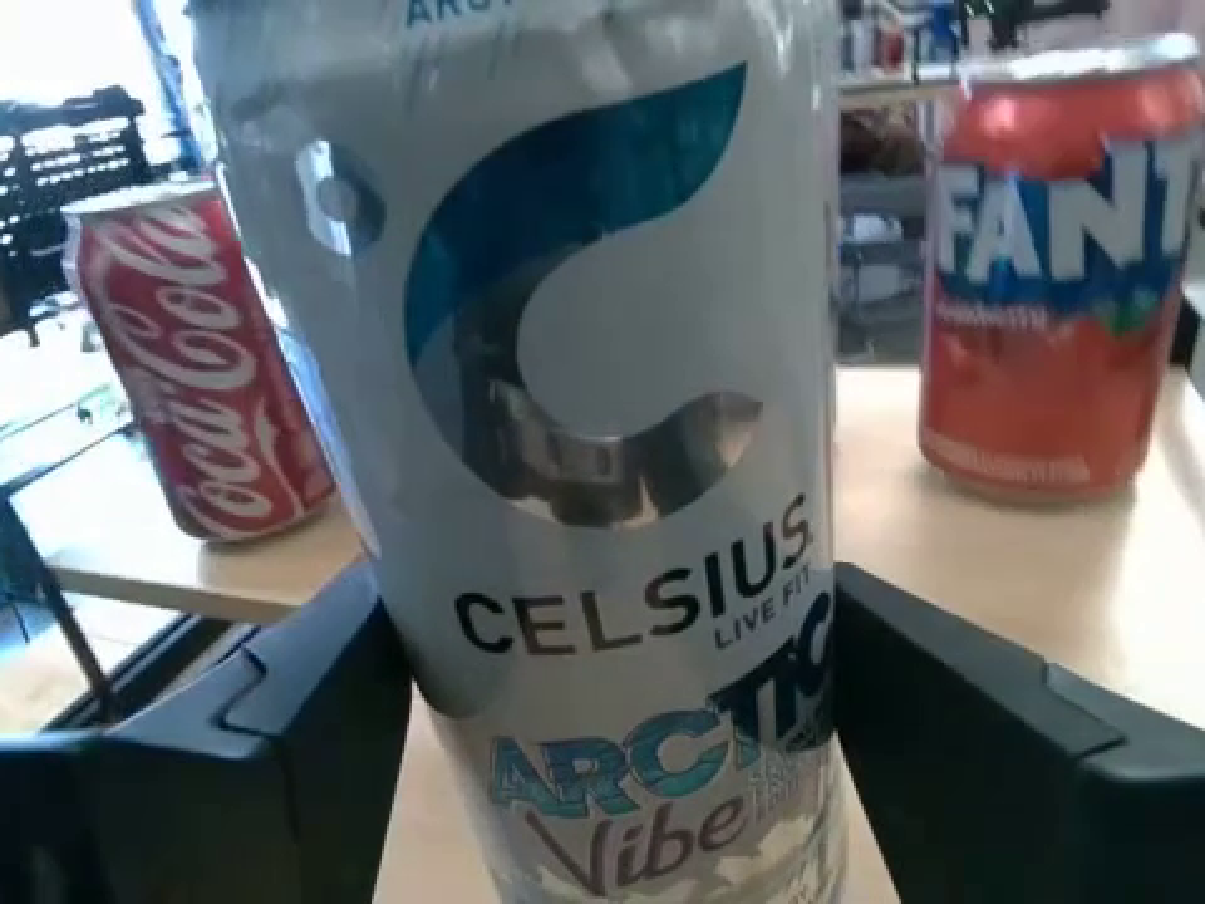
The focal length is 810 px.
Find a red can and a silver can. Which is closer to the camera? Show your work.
Red can: pixel (204, 365), depth ≈ 25.0 cm
Silver can: pixel (556, 430), depth ≈ 6.7 cm
Comparison: 6.7 < 25.0
Closer: silver can
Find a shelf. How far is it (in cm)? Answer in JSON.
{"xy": [1146, 591], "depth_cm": 21.0}
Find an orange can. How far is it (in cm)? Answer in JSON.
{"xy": [1058, 264], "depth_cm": 21.3}
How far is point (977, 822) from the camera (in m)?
0.07
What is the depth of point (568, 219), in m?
0.06
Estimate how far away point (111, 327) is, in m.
0.25
